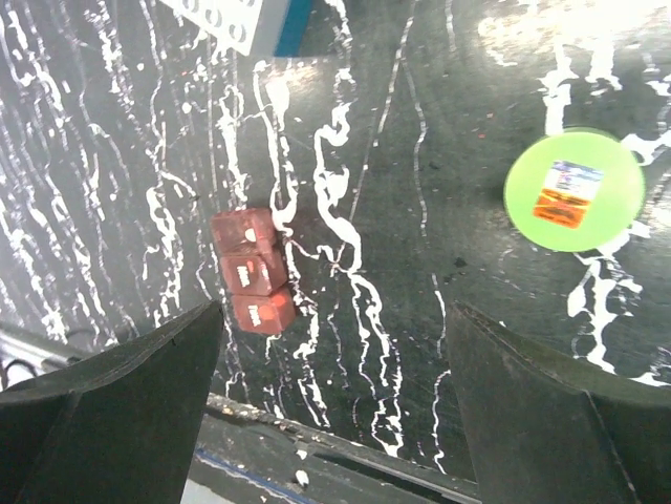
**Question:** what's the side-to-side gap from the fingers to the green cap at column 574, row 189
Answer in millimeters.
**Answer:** About 96 millimeters right, I think.

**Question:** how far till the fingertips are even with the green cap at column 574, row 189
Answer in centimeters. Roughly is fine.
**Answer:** 4 centimeters from the fingertips.

